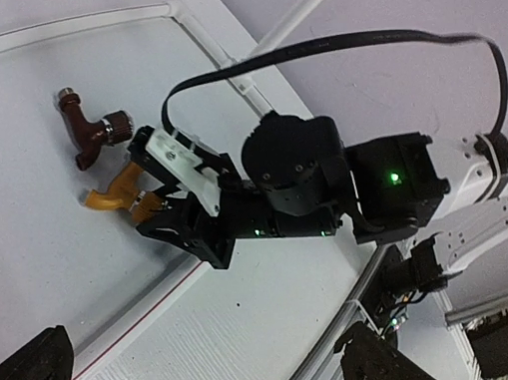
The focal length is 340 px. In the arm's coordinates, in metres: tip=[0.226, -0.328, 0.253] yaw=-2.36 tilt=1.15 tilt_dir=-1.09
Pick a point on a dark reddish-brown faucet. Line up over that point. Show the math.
Dark reddish-brown faucet: at (114, 130)
Where the gripper would land: (64, 360)
Offset right in the image ≈ 0.002 m
Offset up in the image ≈ 0.255 m
Image right, in the arm's axes = (cos(yaw), sin(yaw)) = (cos(-2.36), sin(-2.36)) = (-0.710, -0.704)
Image up, in the arm's axes = (-sin(yaw), cos(yaw)) = (0.704, -0.710)
Move = offset right × image right + offset up × image up = 0.002 × (-0.710, -0.704) + 0.255 × (0.704, -0.710) = (0.178, -0.182) m
New position = tip + move = (0.226, -0.328) + (0.178, -0.182) = (0.404, -0.510) m
Length of the move = √(0.178² + (-0.182)²) = 0.255 m
Lined up to begin with (within 0.02 m)? 0.255 ≥ 0.02, so no
